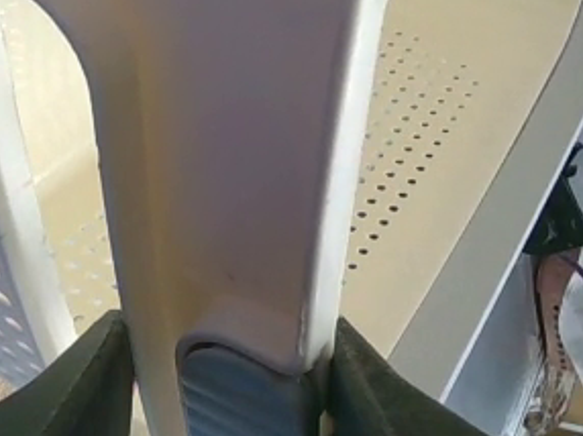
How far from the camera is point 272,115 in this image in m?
0.094

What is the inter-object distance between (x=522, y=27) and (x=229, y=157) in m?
0.336

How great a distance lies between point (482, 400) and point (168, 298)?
2.996 ft

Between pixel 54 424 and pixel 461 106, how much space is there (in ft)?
0.992

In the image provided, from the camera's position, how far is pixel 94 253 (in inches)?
10.87

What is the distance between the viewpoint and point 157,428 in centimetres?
15.2

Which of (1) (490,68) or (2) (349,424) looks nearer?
(2) (349,424)

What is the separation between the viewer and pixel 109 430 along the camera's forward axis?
0.359 feet

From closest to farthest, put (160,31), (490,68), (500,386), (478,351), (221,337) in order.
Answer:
(160,31)
(221,337)
(490,68)
(478,351)
(500,386)

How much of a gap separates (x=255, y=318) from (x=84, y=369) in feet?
0.084

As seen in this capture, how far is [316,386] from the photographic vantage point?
0.120 m

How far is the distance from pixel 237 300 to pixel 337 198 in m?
0.027

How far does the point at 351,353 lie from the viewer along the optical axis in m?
0.117

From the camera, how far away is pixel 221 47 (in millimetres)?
93

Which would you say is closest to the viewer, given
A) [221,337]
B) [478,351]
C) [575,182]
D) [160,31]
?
[160,31]

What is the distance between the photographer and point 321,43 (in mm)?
85

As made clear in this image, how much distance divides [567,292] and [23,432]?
1.073 meters

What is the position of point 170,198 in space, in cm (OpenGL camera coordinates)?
(-1.7, 0.3, -11.3)

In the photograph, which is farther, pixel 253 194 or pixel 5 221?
pixel 5 221

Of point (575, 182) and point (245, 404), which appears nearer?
point (245, 404)

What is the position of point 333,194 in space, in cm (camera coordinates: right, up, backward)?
(0.5, 0.3, -9.7)

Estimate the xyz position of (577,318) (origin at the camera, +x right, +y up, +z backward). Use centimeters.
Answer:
(37.9, -13.5, -107.8)

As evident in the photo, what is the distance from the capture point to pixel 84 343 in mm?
120
